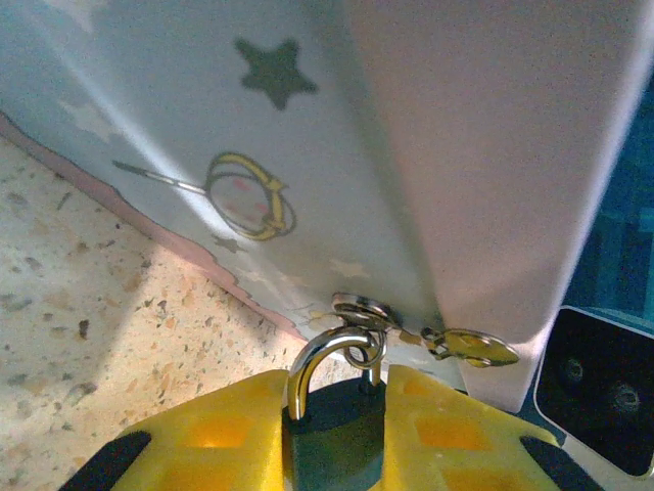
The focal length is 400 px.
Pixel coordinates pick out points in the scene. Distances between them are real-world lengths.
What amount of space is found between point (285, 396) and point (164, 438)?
0.023 meters

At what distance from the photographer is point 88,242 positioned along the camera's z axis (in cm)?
7.2

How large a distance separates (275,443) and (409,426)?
2.2 centimetres

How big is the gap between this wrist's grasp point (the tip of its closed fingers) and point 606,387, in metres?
0.094

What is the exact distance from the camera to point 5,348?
61mm

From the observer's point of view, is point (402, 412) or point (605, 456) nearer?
point (402, 412)

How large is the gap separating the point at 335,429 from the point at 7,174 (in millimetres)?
72

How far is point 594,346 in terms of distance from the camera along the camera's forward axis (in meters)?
0.130

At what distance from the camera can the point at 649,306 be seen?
531mm

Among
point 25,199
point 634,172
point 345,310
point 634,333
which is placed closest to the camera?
point 25,199

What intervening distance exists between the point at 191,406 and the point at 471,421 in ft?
0.162

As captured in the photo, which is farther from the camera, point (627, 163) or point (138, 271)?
point (627, 163)

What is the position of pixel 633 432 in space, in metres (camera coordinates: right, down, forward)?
(0.091, 0.056, 0.117)

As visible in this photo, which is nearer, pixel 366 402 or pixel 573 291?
pixel 366 402

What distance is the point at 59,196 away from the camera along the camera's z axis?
0.218 ft

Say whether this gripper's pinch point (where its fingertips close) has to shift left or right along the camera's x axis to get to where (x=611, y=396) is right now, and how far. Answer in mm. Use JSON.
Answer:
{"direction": "right", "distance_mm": 88}

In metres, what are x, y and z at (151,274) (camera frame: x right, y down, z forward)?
(-0.037, 0.006, 0.085)

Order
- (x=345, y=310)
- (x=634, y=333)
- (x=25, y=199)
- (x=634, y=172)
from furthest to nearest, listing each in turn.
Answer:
(x=634, y=172) → (x=634, y=333) → (x=345, y=310) → (x=25, y=199)

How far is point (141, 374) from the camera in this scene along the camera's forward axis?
0.085m

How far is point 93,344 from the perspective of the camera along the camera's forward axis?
74 mm

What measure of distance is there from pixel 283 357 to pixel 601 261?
0.584 metres

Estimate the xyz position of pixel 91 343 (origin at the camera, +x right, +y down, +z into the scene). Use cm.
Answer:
(-4.4, 1.8, 7.4)

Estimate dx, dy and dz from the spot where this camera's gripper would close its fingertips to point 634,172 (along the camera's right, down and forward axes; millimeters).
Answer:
(426, -135, 455)

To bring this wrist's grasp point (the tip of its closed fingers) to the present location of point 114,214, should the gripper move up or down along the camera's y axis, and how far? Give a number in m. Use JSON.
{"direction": "up", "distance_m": 0.040}

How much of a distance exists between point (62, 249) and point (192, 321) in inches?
1.44

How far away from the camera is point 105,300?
0.076m

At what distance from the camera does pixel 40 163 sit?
63 millimetres
